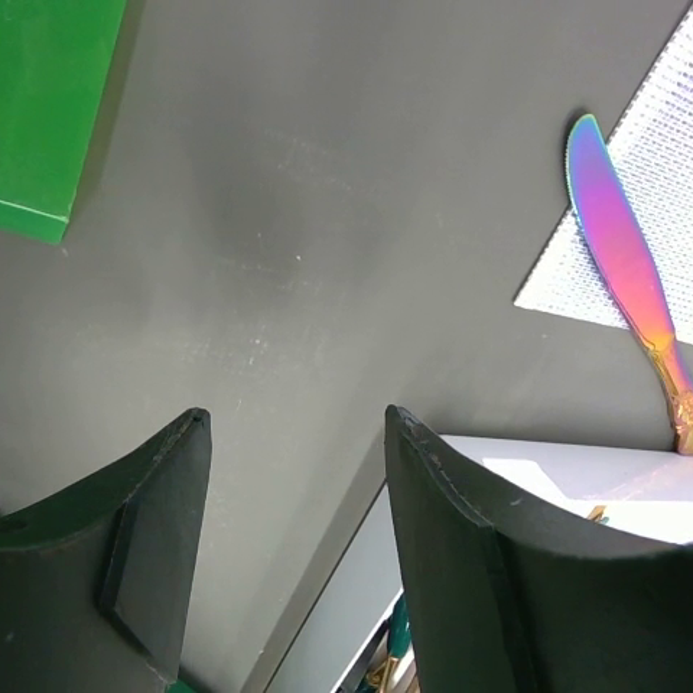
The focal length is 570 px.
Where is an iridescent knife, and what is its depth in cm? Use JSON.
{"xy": [604, 210], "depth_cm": 18.8}
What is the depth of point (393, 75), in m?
0.147
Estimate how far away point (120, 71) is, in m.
0.129
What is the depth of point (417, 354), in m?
0.205
